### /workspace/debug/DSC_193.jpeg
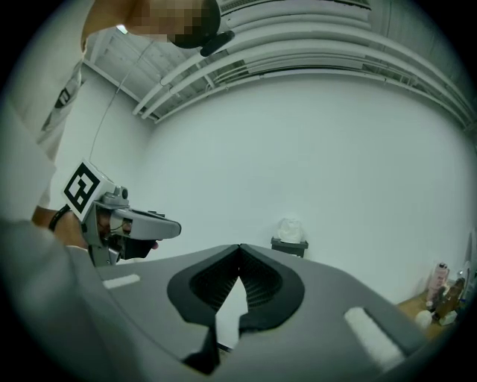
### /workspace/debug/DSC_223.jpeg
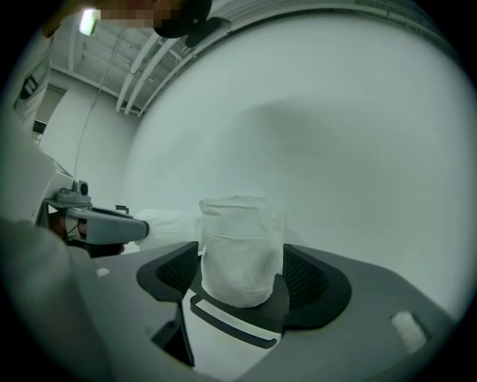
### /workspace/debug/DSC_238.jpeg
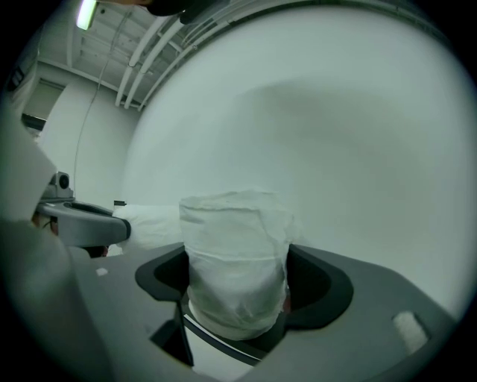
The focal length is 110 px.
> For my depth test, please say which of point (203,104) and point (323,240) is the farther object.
point (203,104)
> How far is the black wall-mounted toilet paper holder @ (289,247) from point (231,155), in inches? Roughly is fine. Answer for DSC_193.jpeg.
26 in
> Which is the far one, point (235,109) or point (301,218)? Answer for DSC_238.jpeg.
point (235,109)
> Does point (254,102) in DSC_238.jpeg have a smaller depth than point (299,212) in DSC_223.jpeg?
no
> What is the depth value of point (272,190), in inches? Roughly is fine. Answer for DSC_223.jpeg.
7 in
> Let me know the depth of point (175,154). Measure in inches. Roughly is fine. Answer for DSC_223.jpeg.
13 in
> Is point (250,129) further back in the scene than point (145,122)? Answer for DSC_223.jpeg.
no
